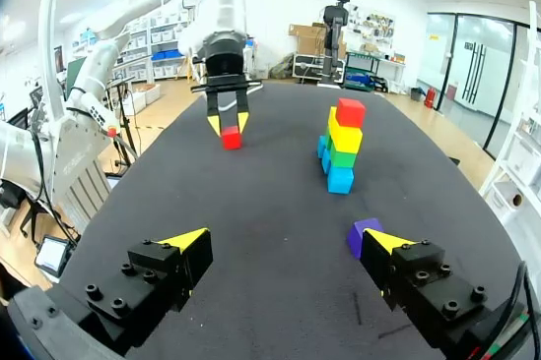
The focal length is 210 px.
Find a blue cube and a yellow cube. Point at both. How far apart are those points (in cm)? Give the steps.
Blue cube: at (341, 176), depth ≈ 27.7 cm
Yellow cube: at (345, 137), depth ≈ 25.9 cm
Offset across the image ≈ 5.2 cm
Depth offset = 27.7 - 25.9 = 1.8 cm
Straight-line distance = √(offset across the image² + depth offset²) = √(5.2² + 1.8²) = 5.5 cm
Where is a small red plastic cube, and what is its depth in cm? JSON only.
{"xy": [232, 137], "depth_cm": 35.1}
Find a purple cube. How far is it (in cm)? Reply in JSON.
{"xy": [354, 239], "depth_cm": 20.6}
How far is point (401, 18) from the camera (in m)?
3.555
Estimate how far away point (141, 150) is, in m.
1.634
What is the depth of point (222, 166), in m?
0.317
